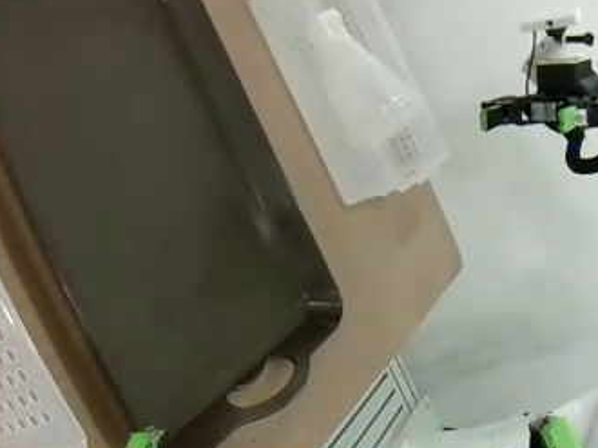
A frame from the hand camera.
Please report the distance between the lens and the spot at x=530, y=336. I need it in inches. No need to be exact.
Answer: The camera is 67 in from the spot at x=530, y=336.
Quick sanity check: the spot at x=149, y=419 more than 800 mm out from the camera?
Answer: No
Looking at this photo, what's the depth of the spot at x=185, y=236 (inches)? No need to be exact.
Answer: Approximately 21 in.
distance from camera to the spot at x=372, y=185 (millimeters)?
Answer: The spot at x=372, y=185 sits about 738 mm away.
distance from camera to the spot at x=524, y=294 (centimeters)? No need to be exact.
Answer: It's roughly 168 cm from the lens.
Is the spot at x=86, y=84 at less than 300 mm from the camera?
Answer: No
